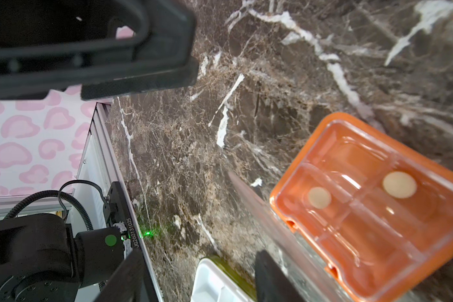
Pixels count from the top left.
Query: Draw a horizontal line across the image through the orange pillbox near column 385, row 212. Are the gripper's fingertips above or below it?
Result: below
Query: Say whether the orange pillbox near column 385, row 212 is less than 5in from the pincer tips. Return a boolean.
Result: true
